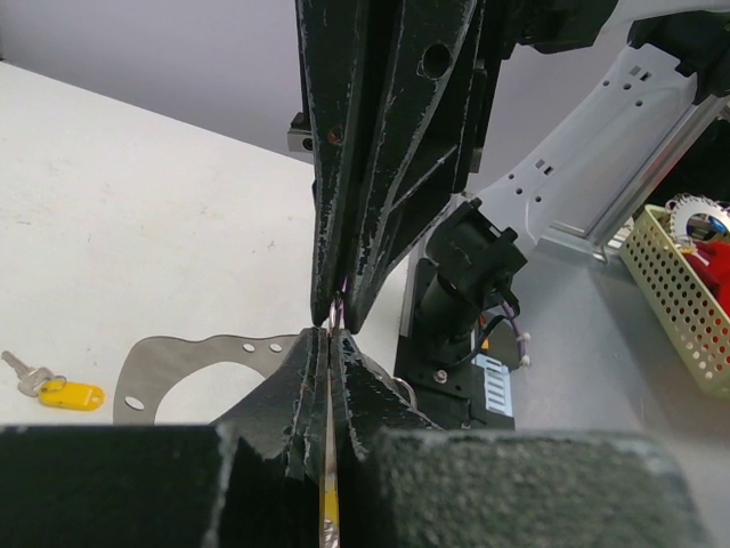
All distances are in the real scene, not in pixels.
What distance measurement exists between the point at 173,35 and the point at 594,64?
58.4cm

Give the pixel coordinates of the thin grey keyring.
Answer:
(335, 312)

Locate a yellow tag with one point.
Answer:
(55,389)

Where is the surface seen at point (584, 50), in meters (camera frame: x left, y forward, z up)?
(-0.280, 0.650, 0.286)

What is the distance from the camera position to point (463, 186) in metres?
0.197

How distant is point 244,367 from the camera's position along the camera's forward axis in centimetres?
45.3

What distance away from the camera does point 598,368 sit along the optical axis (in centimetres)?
61.0

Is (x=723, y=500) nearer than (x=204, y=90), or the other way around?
(x=723, y=500)

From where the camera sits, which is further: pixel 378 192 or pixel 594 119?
pixel 594 119

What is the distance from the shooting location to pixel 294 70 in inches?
28.09

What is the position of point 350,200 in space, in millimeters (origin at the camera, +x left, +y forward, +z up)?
(5, 149, 22)

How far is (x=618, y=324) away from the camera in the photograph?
2.254 ft

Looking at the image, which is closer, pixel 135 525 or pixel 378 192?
pixel 135 525

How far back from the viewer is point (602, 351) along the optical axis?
63.7cm

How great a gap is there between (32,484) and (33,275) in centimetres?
51.3

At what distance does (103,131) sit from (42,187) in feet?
0.461

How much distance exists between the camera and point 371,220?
14.7 cm

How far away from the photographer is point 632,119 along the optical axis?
0.423m
